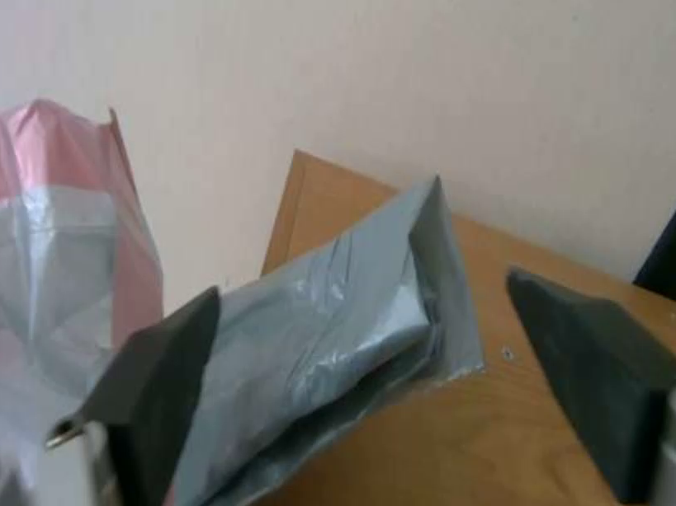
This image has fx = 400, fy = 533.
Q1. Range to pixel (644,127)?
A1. 36.8cm

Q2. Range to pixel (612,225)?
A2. 40.5cm

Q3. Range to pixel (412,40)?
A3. 34.5cm

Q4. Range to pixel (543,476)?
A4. 19.6cm

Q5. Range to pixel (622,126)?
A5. 36.8cm

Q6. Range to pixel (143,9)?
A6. 33.9cm

